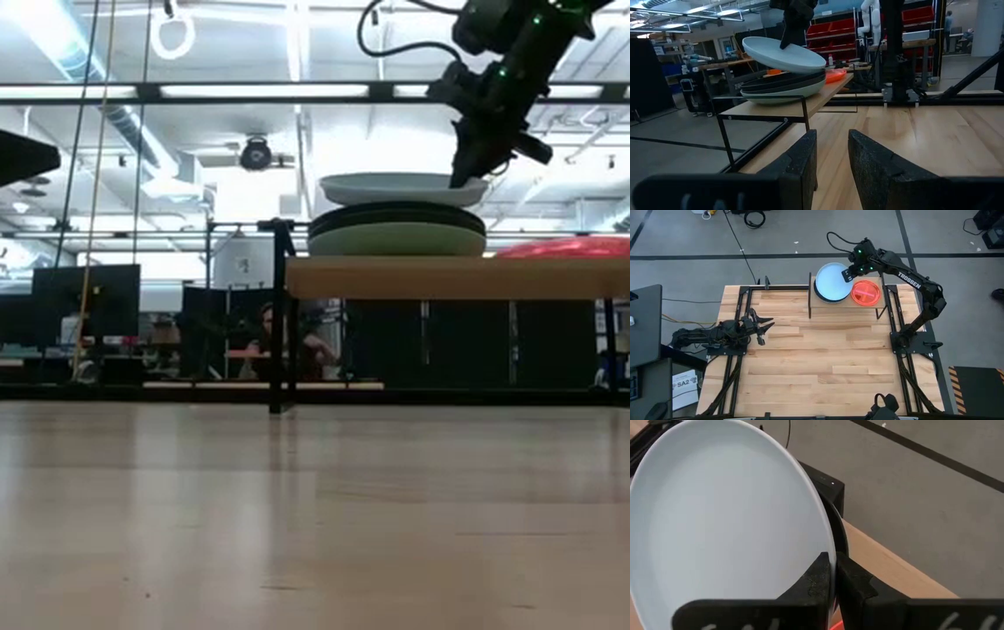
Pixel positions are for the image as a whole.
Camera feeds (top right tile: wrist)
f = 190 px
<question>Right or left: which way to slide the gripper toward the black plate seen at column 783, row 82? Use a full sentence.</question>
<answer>Relative to the gripper, the black plate seen at column 783, row 82 is on the left.</answer>
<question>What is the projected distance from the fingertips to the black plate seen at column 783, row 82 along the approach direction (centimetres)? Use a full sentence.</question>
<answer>The approach-axis offset between the TCP and the black plate seen at column 783, row 82 is 24.6 centimetres.</answer>
